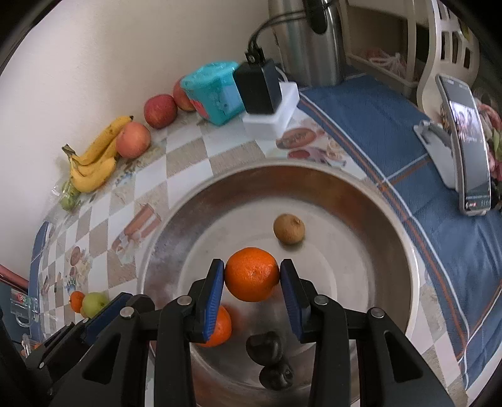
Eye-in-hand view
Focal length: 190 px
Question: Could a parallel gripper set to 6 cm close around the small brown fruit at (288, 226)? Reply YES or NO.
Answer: YES

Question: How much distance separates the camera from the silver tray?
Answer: 14.3 cm

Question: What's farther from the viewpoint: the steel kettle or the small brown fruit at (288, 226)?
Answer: the steel kettle

